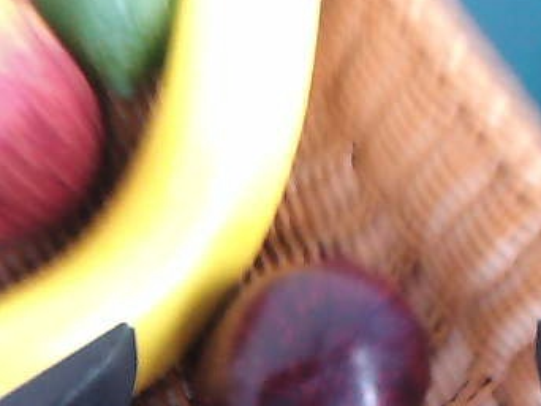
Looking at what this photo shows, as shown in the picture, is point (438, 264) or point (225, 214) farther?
point (438, 264)

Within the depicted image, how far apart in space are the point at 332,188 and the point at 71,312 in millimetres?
99

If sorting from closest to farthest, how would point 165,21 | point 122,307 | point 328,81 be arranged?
point 122,307 < point 165,21 < point 328,81

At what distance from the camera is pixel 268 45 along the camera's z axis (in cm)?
20.0

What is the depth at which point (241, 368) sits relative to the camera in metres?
0.176

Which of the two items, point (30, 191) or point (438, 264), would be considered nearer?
point (30, 191)

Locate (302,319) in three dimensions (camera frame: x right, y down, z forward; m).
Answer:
(0.008, 0.028, 0.171)

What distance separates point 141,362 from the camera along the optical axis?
0.626 ft

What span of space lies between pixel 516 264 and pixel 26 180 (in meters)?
0.134

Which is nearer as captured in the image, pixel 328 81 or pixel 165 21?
pixel 165 21

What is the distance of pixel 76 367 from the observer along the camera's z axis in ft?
0.355

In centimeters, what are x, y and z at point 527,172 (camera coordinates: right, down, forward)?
(6.8, -0.8, 18.5)

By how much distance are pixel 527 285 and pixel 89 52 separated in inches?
5.70

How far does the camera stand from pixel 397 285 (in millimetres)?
235

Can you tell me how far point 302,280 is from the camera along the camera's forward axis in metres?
0.181

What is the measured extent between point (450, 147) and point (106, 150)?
10.7 centimetres

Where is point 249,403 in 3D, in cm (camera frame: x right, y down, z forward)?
(-0.5, 4.7, 17.2)

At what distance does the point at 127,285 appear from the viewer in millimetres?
191

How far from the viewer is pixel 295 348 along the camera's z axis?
0.168 m

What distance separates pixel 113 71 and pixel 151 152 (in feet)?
0.102

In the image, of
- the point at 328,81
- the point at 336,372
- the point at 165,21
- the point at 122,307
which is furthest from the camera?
the point at 328,81

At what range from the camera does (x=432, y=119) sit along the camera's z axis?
0.209m

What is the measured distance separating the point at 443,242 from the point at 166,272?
3.36 inches
